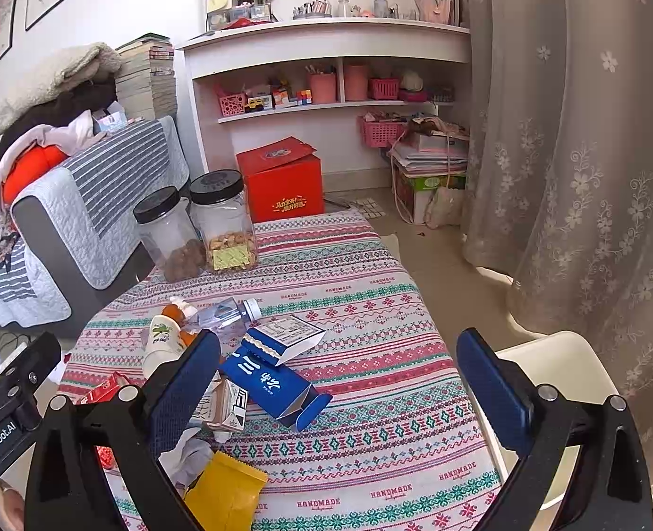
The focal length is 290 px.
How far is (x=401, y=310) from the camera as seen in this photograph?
1.365ft

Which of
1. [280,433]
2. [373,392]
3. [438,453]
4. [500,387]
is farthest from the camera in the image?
[373,392]

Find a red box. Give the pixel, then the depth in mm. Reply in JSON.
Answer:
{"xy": [284, 189], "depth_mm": 960}

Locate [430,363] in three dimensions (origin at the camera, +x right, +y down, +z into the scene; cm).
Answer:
(13.1, 12.6, 33.9)

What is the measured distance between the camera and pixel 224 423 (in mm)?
235

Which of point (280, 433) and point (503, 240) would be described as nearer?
point (280, 433)

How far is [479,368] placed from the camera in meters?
0.084

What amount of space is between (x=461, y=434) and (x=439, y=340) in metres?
0.140

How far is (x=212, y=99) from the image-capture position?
87.5 cm

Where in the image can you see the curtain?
(600,180)

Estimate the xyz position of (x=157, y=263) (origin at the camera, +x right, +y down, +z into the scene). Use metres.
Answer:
(-0.317, -0.001, 0.480)

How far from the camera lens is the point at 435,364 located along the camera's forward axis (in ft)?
1.105

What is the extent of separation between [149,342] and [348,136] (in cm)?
121.6

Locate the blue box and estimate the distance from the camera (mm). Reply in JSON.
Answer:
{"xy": [269, 378], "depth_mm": 302}

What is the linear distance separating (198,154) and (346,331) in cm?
114.6

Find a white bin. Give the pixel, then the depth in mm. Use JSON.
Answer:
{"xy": [553, 369], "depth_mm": 354}

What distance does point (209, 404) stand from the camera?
25.9 centimetres

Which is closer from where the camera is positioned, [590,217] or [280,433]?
[280,433]

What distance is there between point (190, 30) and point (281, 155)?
71.9cm

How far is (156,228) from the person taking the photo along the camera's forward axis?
43.7cm

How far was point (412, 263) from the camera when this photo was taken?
3.032ft
